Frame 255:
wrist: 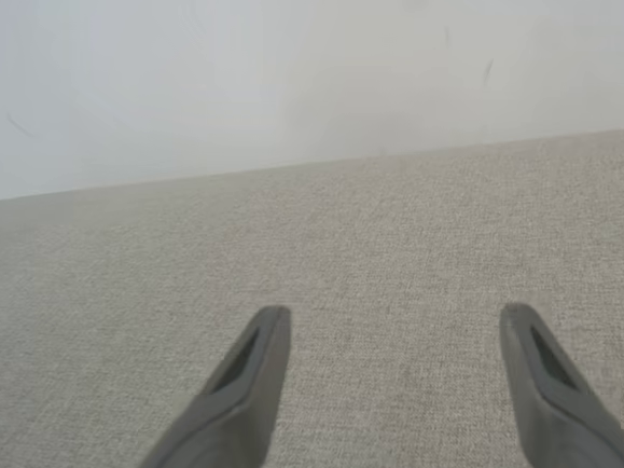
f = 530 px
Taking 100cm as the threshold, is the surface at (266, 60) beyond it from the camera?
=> no
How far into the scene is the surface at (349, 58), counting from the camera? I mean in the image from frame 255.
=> 48.4cm
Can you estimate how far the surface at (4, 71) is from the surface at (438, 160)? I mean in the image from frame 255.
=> 52.4cm
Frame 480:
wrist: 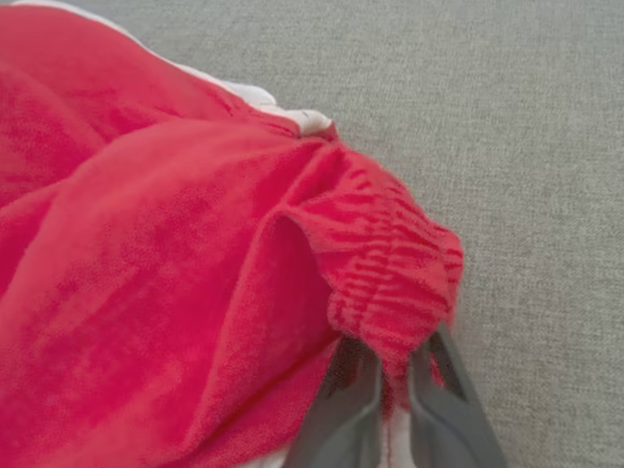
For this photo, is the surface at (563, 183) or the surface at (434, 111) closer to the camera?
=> the surface at (563, 183)
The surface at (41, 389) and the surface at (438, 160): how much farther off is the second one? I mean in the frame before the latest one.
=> 9.5cm
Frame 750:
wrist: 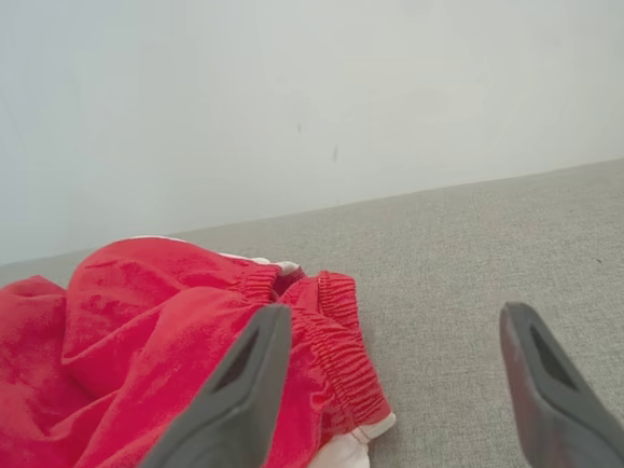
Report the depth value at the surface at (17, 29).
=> 59.2cm
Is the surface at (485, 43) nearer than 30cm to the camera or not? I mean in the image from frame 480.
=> yes
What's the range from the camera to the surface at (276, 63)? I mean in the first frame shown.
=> 51.4cm
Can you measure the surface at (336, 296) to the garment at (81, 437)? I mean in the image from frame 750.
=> 10.9cm
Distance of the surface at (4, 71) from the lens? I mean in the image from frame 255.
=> 63.9cm
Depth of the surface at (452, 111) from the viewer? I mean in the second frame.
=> 16.8cm
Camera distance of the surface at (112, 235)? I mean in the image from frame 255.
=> 34.8cm
